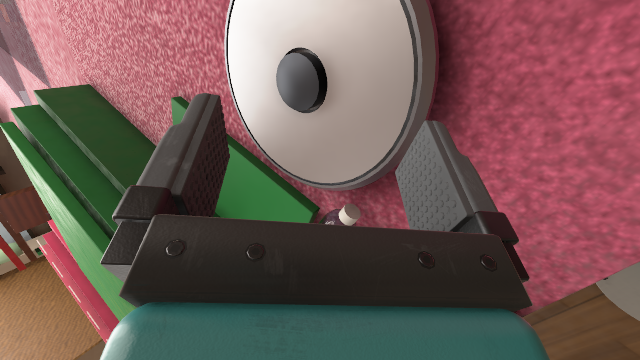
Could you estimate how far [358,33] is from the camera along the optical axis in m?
0.204

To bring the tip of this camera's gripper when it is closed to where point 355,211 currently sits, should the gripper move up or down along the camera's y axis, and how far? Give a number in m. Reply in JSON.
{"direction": "down", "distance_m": 0.057}

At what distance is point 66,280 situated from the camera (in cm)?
174.9

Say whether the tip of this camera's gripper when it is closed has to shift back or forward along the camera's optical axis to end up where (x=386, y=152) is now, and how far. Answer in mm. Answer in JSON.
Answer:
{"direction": "forward", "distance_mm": 101}

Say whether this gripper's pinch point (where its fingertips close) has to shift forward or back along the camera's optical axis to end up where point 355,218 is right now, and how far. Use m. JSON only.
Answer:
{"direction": "forward", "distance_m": 0.168}

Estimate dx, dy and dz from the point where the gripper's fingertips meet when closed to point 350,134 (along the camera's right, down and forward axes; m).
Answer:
(0.028, -0.022, 0.115)

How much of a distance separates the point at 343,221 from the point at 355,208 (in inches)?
0.83

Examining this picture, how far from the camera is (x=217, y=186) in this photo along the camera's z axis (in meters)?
0.117

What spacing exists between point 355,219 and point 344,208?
0.69 inches

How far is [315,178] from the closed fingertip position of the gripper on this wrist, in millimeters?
166

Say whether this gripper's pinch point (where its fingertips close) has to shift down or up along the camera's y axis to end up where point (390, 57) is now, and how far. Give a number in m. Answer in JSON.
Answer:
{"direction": "up", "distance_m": 0.072}

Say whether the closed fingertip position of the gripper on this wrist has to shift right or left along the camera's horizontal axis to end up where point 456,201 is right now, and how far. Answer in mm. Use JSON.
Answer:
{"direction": "right", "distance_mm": 49}

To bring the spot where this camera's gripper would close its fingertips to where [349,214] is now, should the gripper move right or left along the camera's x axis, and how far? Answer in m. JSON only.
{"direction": "right", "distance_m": 0.033}

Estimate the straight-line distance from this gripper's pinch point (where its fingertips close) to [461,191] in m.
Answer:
0.066

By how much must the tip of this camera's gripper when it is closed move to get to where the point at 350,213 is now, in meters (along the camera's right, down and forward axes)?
(0.034, 0.059, 0.170)

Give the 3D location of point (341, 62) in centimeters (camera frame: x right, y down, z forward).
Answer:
(1.8, -10.0, 22.2)

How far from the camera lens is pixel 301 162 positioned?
297mm

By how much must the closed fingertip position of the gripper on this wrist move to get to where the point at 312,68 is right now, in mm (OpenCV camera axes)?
(-7, -78, 100)

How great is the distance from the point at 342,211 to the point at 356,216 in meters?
0.017

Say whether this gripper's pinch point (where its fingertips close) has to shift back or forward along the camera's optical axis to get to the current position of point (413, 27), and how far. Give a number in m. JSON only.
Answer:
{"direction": "forward", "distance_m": 0.051}
